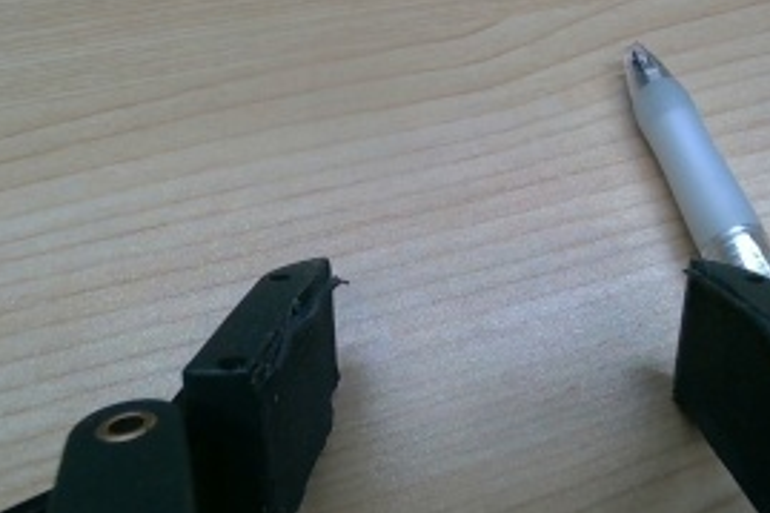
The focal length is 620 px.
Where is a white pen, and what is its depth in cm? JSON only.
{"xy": [725, 230], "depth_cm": 11.2}
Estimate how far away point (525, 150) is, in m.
0.133
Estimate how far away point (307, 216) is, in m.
0.124
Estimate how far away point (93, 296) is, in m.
0.115
